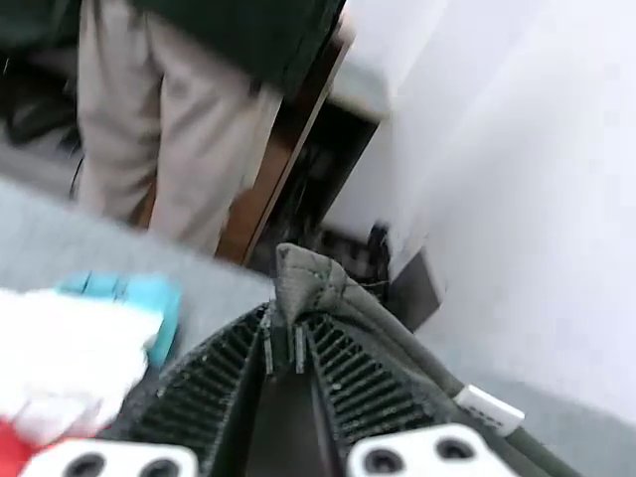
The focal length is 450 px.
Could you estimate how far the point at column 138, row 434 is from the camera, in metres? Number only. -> 0.080
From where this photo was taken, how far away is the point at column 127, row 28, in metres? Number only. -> 0.757
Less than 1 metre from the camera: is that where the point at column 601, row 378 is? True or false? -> true
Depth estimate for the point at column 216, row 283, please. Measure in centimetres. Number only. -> 61.5
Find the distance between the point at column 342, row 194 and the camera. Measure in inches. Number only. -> 73.2
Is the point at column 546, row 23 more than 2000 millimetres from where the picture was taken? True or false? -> false
